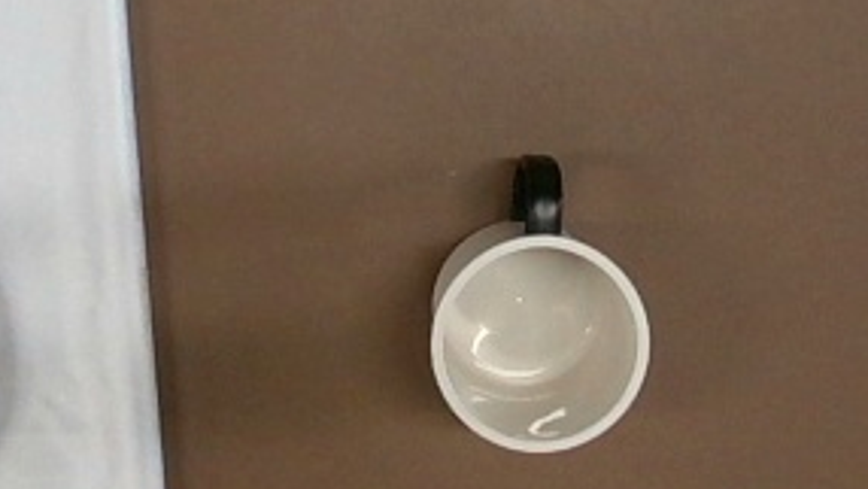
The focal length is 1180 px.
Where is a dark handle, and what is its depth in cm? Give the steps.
Position in the image: (541, 186)
Edges: (537, 156), (537, 232)
Apparent size = 232 - 156 = 76 px
Real size: about 3.7 cm
Distance from the camera = focal length * real size / apparent size = 1180 * 3.7 / 76 = 57.4 cm
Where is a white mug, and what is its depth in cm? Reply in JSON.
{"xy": [541, 338], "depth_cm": 58.5}
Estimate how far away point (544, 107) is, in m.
0.581
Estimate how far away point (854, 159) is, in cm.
58.0
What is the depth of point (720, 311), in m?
0.587
